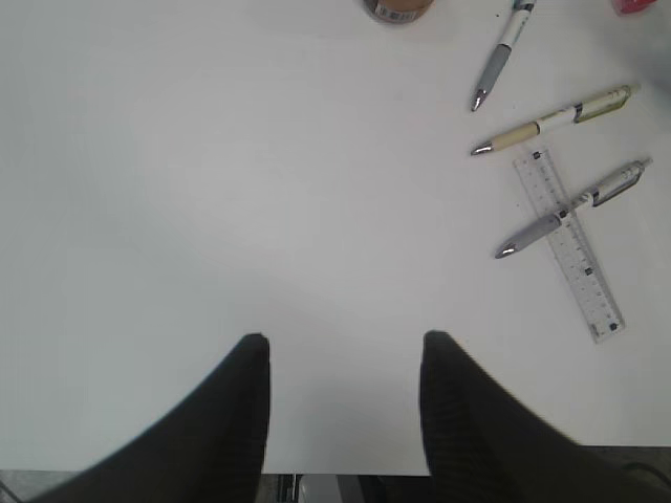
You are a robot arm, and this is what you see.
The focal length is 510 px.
So how far away from us is pixel (345, 433) in this picture? I need it in centimetres. A rough figure will do. Number only.
Answer:
38
What's the distance to pixel (534, 37) from the camera position? I need it in centimetres. A rough figure will do. Number only.
Answer:
41
What's the depth of pixel (601, 326) in this frame? I need it in centimetres. A rough figure will do. Number only.
Answer:
41
